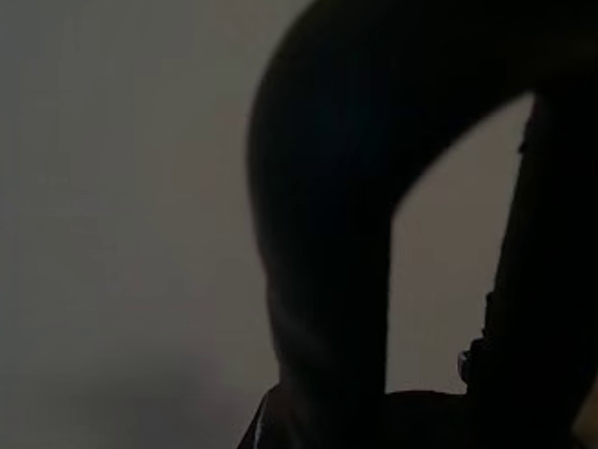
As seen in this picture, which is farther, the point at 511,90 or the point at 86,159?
the point at 86,159

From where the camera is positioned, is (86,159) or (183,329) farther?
(183,329)

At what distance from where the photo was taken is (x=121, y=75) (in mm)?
274

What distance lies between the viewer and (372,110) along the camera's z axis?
0.049 metres

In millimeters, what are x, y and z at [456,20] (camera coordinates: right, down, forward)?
(10, -13, 48)

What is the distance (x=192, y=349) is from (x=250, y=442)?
30.0cm

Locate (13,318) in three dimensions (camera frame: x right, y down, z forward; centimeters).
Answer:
(-12.7, 4.2, 32.9)

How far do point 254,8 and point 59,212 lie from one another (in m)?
0.114

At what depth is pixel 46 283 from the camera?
32.3cm

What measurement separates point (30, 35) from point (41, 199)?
0.230ft

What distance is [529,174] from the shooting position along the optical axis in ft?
0.202

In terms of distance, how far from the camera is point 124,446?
0.411 m

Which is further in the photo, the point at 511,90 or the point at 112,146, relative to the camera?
the point at 112,146

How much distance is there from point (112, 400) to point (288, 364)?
344 millimetres

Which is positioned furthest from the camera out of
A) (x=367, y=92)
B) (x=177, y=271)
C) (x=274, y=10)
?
(x=177, y=271)

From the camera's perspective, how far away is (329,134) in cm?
5.0

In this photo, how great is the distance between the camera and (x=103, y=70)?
0.885 ft

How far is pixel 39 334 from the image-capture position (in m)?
0.340

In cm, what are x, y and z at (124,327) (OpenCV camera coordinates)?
(-8.4, 5.0, 35.6)

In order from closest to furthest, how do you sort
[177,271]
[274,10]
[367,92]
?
1. [367,92]
2. [274,10]
3. [177,271]

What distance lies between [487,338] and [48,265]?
0.280 m

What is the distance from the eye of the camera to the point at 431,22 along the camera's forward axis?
0.157 feet
